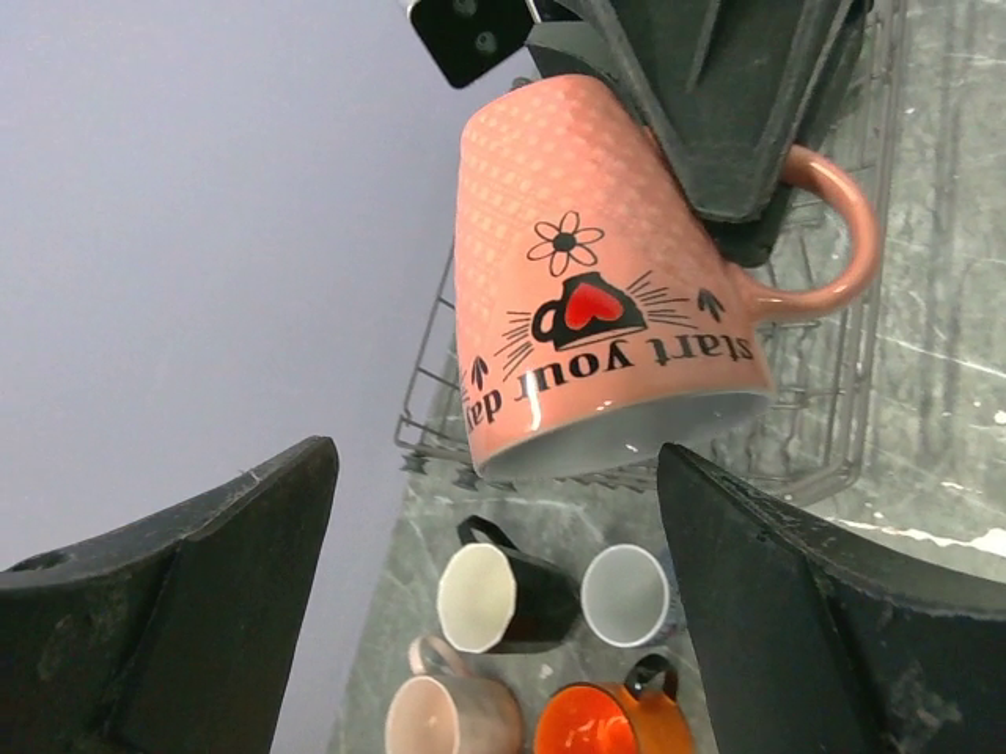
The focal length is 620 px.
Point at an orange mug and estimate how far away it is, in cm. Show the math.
Pixel: (591, 718)
Edges: (547, 704), (676, 704)
Apparent size = 676 - 547 = 129 px
True size ≈ 9.5 cm
Distance = focal length × true size / apparent size = 620 × 9.5 / 129 = 45.7 cm
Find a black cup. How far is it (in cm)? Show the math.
Pixel: (539, 597)
Edges: (448, 567), (559, 644)
Apparent size = √((559 - 448)² + (644 - 567)²) = 135 px
True size ≈ 11.1 cm
Distance = focal length × true size / apparent size = 620 × 11.1 / 135 = 51.0 cm
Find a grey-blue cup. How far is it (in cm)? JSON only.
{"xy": [631, 600], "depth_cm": 46.0}
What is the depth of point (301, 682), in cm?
67.5
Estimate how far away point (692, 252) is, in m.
0.130
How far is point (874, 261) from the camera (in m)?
0.132
